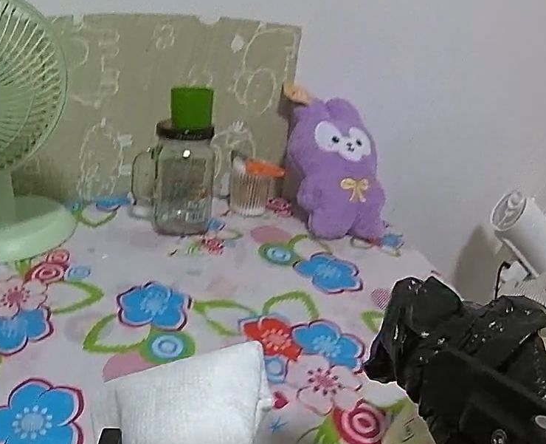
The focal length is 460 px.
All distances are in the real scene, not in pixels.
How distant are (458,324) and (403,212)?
2.445ft

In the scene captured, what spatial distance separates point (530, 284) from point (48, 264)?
82.8cm

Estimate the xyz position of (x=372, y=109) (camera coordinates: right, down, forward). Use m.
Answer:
(0.171, -0.192, 0.744)

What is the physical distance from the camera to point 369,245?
0.639m

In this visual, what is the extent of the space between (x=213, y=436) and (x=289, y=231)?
553 mm

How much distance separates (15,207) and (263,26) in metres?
0.440

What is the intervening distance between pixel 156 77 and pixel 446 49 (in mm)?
498

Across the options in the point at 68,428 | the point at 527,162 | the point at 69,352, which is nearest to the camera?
the point at 68,428

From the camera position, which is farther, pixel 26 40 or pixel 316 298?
pixel 316 298

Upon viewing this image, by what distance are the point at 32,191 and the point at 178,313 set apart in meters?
0.361

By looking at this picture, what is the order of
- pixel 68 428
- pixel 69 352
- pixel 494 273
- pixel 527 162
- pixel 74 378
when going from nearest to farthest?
pixel 68 428
pixel 74 378
pixel 69 352
pixel 527 162
pixel 494 273

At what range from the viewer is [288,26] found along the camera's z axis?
64.7cm

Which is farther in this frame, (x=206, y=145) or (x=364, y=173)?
(x=364, y=173)

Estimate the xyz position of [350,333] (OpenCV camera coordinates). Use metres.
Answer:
(0.080, 0.107, 0.442)

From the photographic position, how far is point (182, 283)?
18.72 inches

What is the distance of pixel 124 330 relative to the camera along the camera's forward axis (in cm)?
39.0

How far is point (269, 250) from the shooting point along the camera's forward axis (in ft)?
1.885

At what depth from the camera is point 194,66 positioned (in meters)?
0.631

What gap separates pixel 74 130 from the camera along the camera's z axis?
60.9 cm

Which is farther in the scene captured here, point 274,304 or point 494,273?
point 494,273

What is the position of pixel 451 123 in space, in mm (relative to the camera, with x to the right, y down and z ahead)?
(338, -195, 800)

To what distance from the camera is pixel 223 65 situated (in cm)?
64.3

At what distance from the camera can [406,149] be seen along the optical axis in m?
0.795
